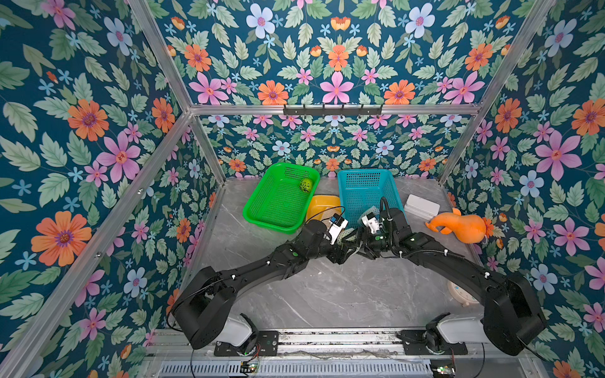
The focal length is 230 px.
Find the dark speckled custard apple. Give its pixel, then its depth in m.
(305, 185), 1.111 m
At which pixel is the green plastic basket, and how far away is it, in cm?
(279, 203), 111.7 cm
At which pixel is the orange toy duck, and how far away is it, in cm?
(465, 229), 93.8 cm
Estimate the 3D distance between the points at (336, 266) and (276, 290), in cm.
24.8
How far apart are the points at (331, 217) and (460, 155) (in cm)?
80.0
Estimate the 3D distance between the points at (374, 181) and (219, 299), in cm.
90.4
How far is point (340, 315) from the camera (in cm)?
81.2
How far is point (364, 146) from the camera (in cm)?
112.1
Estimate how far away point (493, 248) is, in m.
0.923
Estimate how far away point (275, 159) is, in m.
1.160
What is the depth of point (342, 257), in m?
0.721
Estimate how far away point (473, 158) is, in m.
1.033
